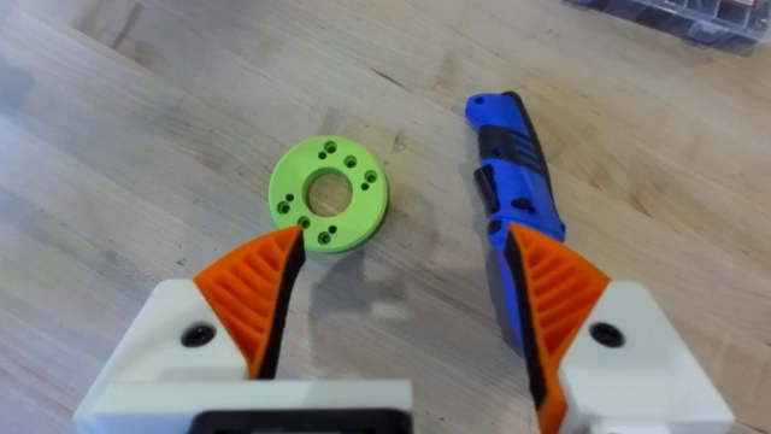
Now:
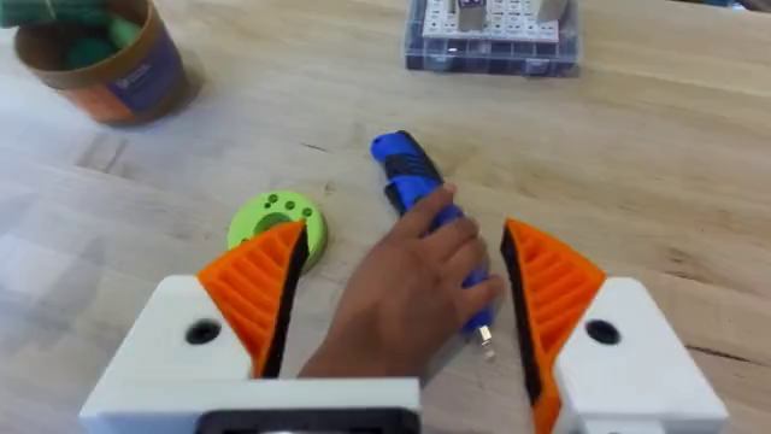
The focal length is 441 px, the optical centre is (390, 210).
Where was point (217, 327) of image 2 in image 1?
on the gripper
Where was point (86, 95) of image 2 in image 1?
out of view
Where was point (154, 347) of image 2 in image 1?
on the gripper
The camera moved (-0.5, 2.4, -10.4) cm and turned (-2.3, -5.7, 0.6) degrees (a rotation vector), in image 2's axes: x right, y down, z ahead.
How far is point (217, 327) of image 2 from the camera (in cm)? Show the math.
In image 1: it moves with the camera, so can't triangulate
Estimated depth: about 12.1 cm
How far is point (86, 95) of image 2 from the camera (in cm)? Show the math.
In image 1: out of view, so can't triangulate
Estimated depth: about 40.9 cm
